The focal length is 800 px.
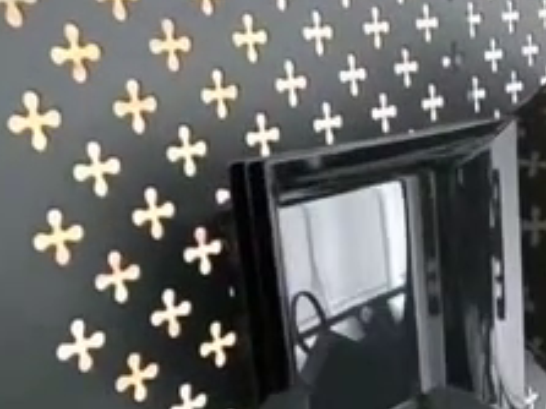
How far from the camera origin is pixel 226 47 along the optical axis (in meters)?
0.130

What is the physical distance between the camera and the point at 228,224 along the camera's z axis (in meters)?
0.131

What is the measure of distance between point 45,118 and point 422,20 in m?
0.086

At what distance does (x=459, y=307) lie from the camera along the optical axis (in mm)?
151

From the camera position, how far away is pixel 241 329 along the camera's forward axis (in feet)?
0.438

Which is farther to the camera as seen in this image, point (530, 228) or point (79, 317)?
point (530, 228)

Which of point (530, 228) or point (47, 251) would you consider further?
point (530, 228)

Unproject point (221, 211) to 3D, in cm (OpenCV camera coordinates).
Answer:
(-0.8, 0.1, 13.0)

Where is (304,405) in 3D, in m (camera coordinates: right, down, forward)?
(0.004, 0.025, 0.097)

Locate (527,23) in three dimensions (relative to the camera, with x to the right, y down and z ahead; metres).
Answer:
(0.060, -0.043, 0.191)

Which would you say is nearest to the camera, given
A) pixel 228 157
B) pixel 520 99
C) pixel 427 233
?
pixel 228 157

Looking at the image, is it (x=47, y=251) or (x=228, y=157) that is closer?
(x=47, y=251)

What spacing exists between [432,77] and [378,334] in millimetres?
56

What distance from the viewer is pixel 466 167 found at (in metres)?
0.146

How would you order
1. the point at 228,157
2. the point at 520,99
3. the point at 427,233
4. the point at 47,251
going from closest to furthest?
the point at 47,251
the point at 228,157
the point at 427,233
the point at 520,99

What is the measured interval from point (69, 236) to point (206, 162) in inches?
1.04

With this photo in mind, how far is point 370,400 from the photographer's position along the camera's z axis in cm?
14.4

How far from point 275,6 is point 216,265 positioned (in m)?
0.044

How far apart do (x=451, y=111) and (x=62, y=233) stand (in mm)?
94

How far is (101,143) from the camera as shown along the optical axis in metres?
0.115

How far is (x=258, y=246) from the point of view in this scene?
0.123m

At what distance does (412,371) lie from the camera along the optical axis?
0.151 m

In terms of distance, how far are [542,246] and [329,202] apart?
5.6 cm
